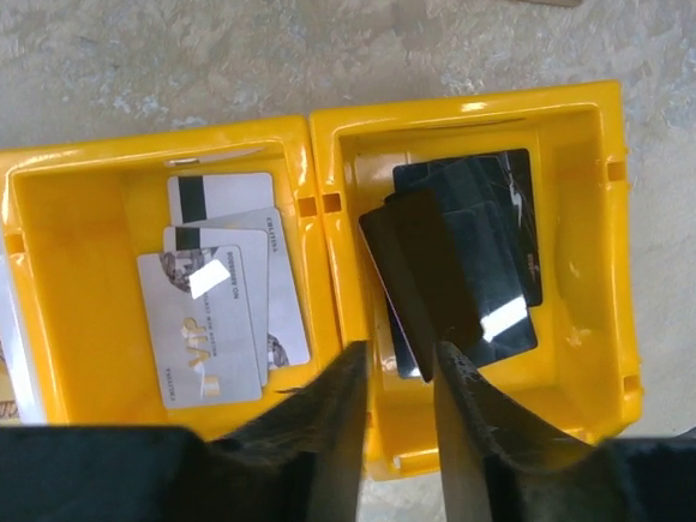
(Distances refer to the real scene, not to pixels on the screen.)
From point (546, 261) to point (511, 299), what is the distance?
0.028m

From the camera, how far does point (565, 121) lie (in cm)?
22.6

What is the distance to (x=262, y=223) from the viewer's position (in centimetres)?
27.9

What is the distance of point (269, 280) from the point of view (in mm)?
282

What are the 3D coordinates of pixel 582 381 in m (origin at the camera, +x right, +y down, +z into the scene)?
(0.116, 0.060, 0.246)

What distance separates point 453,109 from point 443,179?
3.11 inches

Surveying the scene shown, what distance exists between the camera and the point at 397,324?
0.916 ft

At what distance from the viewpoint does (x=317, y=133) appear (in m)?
0.195

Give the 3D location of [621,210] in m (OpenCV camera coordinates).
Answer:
(0.108, -0.020, 0.195)

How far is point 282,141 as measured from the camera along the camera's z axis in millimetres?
197

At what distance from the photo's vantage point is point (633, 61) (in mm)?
261

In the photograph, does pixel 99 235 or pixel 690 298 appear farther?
pixel 690 298

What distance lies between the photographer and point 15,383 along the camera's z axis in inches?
8.55

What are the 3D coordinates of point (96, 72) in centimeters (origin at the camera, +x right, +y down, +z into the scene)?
(-12.5, -9.5, 27.7)

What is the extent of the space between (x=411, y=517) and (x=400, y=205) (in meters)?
0.185

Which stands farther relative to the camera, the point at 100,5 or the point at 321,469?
the point at 100,5

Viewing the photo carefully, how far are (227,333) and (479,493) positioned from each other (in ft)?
0.774

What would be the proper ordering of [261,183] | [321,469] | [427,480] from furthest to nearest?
[427,480] → [261,183] → [321,469]

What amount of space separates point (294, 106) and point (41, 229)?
129 millimetres

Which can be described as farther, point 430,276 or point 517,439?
point 430,276

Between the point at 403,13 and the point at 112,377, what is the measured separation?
0.743 ft

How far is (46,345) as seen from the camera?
0.213 metres

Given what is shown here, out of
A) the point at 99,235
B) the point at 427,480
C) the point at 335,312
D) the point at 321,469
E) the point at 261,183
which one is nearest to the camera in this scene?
the point at 321,469
